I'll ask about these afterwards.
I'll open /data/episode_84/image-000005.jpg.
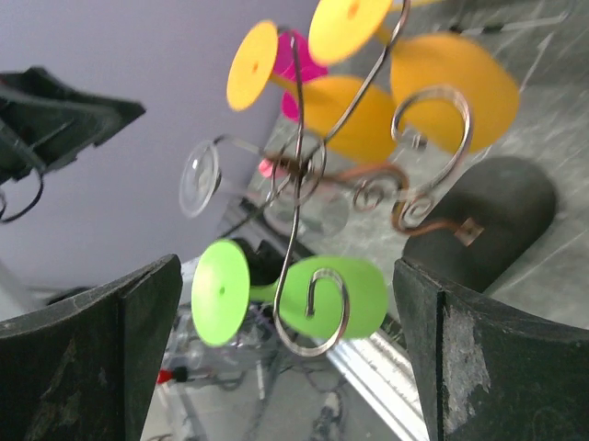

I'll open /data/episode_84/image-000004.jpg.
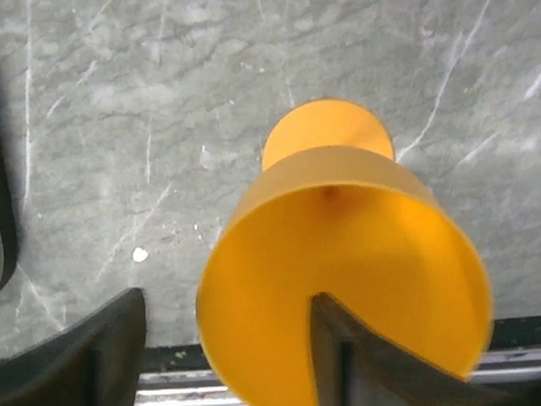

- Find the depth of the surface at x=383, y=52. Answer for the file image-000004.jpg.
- 28 centimeters.
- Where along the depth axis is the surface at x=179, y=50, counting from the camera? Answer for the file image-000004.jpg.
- 28 centimeters.
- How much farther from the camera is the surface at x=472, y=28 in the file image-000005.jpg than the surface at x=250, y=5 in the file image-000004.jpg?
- 26 centimeters.
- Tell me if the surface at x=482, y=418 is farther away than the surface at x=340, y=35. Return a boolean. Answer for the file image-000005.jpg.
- False
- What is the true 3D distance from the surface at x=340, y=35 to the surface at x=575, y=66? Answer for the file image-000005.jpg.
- 37 centimeters.
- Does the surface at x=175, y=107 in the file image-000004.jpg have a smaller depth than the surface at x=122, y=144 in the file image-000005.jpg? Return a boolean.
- True
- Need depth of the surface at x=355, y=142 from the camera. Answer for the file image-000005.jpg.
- 37 centimeters.
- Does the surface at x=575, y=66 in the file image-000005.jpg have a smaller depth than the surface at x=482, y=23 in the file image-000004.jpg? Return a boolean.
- False
